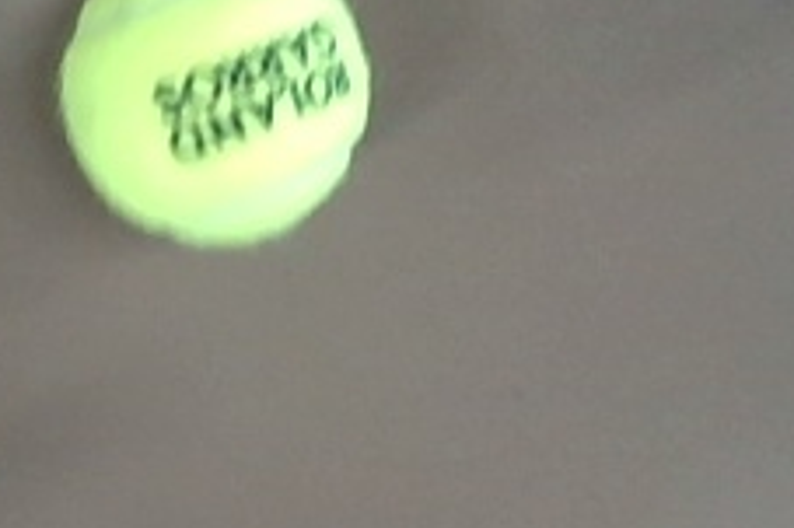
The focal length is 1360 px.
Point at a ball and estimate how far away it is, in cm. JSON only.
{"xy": [211, 64], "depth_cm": 28.1}
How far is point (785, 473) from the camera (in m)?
0.411
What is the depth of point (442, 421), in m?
0.381
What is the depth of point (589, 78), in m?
0.349
